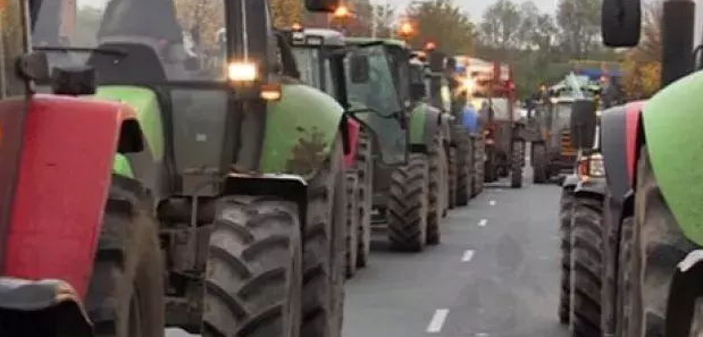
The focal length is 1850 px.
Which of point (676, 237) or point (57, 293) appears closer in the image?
point (57, 293)

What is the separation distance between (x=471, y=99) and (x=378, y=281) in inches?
1107

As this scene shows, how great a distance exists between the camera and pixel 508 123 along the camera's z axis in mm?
48000

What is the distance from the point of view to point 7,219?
581 centimetres

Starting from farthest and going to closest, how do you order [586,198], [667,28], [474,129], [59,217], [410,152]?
[474,129] → [410,152] → [586,198] → [667,28] → [59,217]

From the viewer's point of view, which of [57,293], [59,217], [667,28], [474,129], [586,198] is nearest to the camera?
[57,293]

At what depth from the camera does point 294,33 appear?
68.8 ft

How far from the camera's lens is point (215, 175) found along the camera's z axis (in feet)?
30.2

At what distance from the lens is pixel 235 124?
30.6 feet

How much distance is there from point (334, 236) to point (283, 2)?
42053mm

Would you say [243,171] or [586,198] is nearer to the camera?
[243,171]

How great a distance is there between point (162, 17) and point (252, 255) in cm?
150

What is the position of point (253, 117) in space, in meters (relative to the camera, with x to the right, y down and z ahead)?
(-0.50, -0.26, 9.39)

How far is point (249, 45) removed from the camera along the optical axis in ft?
30.6

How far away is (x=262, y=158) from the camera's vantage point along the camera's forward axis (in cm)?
939

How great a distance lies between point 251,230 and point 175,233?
0.61 m

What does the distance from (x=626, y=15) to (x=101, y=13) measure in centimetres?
265

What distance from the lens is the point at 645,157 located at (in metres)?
6.79

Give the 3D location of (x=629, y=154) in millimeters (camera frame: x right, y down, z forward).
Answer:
(1395, -68, 9267)

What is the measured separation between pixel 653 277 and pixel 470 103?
37503 millimetres

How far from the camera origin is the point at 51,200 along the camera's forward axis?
592 centimetres

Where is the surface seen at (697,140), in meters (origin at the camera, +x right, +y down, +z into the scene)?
(1.17, -0.10, 6.23)

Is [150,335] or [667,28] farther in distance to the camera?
[667,28]
